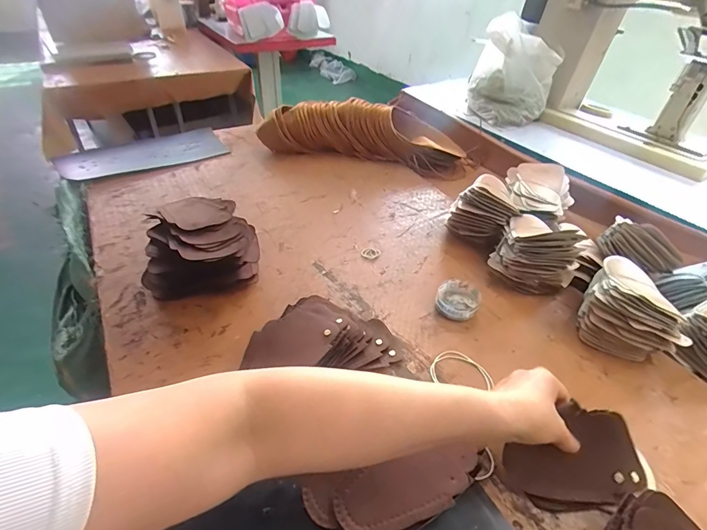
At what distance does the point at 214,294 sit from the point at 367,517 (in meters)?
0.377

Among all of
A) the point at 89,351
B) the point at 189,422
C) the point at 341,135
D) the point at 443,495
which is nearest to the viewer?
the point at 189,422

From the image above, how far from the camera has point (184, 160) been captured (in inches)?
37.64

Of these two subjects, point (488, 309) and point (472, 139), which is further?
point (472, 139)

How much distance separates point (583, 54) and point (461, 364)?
3.164 ft

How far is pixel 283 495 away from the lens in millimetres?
376

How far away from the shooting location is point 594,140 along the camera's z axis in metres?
0.978

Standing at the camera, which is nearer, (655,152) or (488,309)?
(488,309)

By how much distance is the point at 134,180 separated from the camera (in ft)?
2.763

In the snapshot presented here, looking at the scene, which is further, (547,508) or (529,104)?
(529,104)

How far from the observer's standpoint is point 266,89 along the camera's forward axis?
2.018 meters

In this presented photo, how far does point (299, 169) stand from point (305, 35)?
1.299 meters

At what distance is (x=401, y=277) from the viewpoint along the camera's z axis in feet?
2.154

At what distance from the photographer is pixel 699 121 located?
1.812m

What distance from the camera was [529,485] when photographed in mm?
412

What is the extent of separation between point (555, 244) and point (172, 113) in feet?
4.976

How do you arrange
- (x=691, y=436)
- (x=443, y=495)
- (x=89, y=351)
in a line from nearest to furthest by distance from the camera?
(x=443, y=495), (x=691, y=436), (x=89, y=351)

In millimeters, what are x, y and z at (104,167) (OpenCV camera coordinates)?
(-566, -221, 890)

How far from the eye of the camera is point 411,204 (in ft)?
2.735

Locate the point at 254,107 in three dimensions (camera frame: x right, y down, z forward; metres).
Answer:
(-0.429, -0.680, 1.692)

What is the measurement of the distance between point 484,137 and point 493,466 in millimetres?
835

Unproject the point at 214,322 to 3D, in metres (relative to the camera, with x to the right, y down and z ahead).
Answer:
(-0.199, 0.082, 0.561)

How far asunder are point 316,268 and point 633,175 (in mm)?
739
